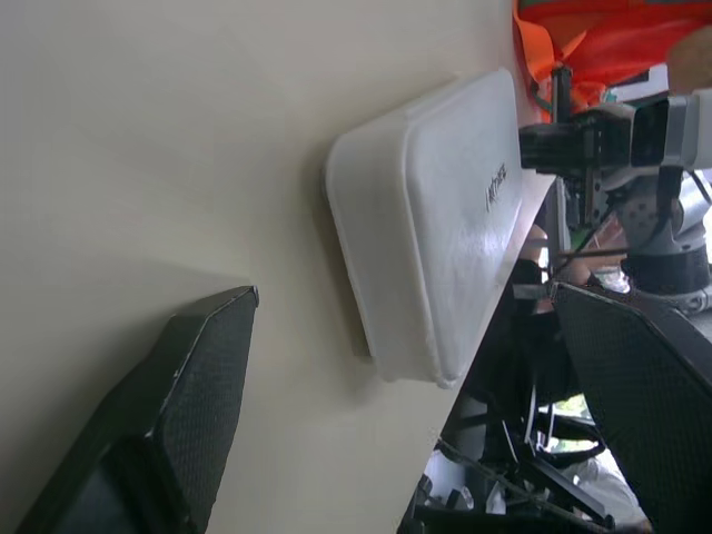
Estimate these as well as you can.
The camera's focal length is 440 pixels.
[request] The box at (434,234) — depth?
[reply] 0.112 m
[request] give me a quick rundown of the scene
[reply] A white lidded container with dark lettering sits near the edge of a pale tabletop, between two black textured gripper fingers. Past the table edge there's grey and black robot-arm hardware, some cables and a bright red-orange item. The background on the right is fairly cluttered.
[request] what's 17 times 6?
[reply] 17 times 6 is 102.
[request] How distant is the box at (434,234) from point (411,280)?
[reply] 0.014 m
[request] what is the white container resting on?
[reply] It's resting on the pale tabletop, close to its edge.
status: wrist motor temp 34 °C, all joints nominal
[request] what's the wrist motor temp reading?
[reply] The wrist motor temp is 34 °C.
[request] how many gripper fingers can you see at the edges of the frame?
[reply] Two gripper fingers.
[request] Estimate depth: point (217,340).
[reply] 0.075 m
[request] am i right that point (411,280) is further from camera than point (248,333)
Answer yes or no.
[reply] yes
